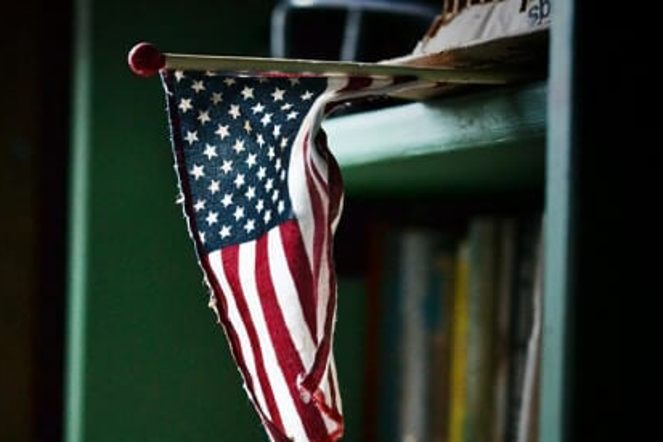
Input: Looking at this photo, is the book spine @ (479, 404) or the wooden flag pole @ (244, 65) farther from where the picture was taken?
(A) the book spine
(B) the wooden flag pole
Output: A
Input: Planning a pinch grasp on the wooden flag pole @ (244, 65): how wide is it, in inches?
Output: 0.2 in
Input: What's the camera depth reading for the american flag @ (267, 237)?
(A) 19.3 in
(B) 33.2 in
(C) 11.2 in
(D) 57.1 in
Output: B
Input: How far are the wooden flag pole @ (244, 65) and the american flag @ (267, 237) from each other?
(A) 6.4 in
(B) 1.5 in
(C) 3.1 in
(D) 0.7 in
Output: C
